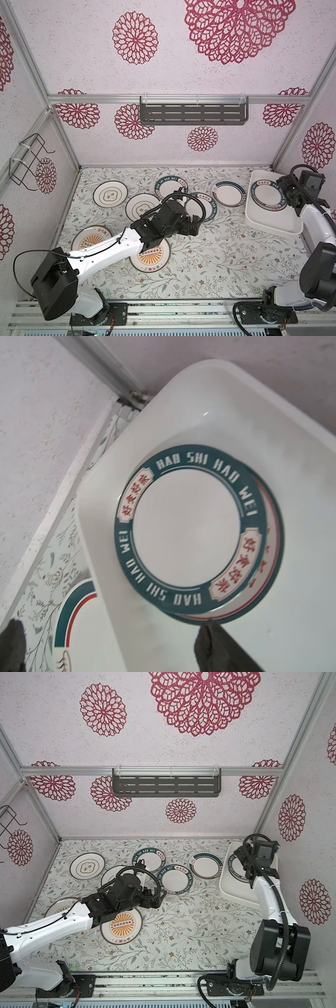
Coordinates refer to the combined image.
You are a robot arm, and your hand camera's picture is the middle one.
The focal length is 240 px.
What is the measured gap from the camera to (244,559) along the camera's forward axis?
0.895 feet

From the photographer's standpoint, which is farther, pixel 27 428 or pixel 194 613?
pixel 27 428

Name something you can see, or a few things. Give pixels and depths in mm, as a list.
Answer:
- top lettered plate (187,531): 310 mm

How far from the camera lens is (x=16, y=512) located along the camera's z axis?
1.364ft

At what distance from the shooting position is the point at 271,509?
10.69 inches

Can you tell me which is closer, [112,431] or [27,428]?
[27,428]

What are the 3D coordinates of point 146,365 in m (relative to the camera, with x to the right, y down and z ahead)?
(-0.035, -0.195, 0.359)

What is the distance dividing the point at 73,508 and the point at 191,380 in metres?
0.29

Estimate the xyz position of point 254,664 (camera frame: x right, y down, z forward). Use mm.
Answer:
(25, 45, 81)

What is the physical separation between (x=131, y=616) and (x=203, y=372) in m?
0.27

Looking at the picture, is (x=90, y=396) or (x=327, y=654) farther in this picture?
(x=90, y=396)

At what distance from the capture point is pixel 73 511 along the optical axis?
432mm

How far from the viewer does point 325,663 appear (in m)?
0.24

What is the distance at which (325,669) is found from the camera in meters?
0.23

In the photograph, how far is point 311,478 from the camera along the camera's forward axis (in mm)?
262

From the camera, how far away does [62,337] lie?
1.073 feet

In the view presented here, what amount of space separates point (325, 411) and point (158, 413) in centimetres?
16.0

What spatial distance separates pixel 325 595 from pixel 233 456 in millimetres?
151
